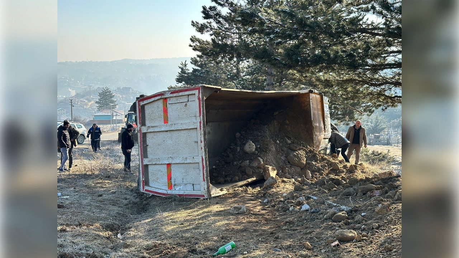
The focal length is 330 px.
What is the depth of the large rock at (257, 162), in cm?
728.1
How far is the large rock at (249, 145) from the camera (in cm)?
773.4
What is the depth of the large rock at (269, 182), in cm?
664.5
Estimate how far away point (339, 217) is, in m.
4.230
